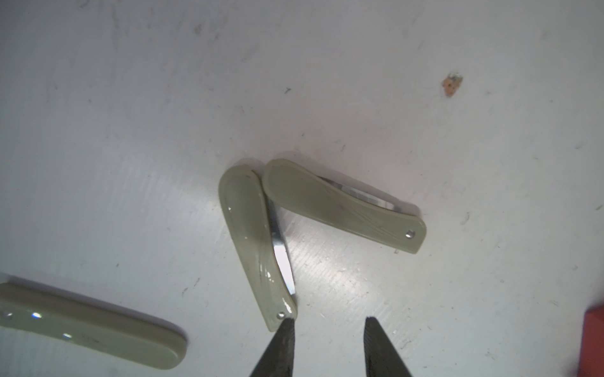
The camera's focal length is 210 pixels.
(1) I want to know how far the spot at pixel (89,308) is from the camera.
Solution: ~4.9 in
(2) Is it the spot at pixel (334,343) or the spot at pixel (192,238) that's closer to the camera?
Solution: the spot at pixel (192,238)
(3) Estimate the true distance between the spot at pixel (192,238) and the spot at pixel (334,343).
Solution: ~4.7 in
